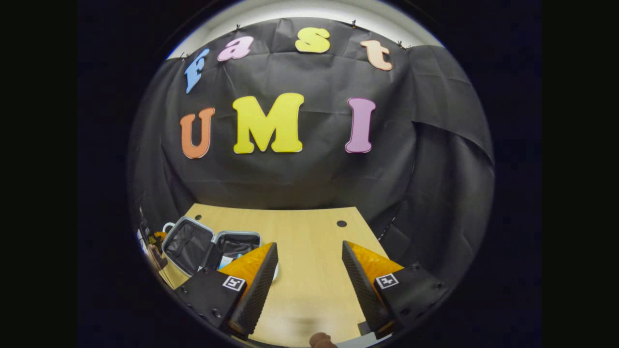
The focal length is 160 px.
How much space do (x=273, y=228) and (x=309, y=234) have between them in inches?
7.04

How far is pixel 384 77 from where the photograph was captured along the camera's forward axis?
600 mm

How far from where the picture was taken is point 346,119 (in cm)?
67.9

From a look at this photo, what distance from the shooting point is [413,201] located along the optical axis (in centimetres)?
86.4

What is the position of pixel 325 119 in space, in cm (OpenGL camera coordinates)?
(6.5, 31.5, -67.9)

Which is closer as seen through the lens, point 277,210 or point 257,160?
point 257,160

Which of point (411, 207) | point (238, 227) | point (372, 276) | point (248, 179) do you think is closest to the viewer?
point (372, 276)

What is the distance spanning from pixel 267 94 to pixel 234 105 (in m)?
0.182

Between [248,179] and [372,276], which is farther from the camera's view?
[248,179]

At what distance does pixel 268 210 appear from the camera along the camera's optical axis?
2.736 feet

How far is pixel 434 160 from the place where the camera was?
69.7cm

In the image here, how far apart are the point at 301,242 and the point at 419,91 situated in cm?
120.9

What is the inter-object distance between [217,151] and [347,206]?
85.5cm

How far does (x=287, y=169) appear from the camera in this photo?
757mm

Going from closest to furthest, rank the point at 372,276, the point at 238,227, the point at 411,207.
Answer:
1. the point at 372,276
2. the point at 238,227
3. the point at 411,207

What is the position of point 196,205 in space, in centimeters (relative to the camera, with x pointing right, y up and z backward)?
(-78.9, -22.2, -78.5)

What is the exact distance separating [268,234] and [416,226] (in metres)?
0.966

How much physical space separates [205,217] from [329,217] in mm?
729

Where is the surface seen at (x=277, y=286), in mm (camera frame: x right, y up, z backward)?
(-124, -443, -387)

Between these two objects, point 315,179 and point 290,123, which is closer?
point 290,123

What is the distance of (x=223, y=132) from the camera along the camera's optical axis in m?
0.664

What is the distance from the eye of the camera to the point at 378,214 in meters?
0.972

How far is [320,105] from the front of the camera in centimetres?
65.1
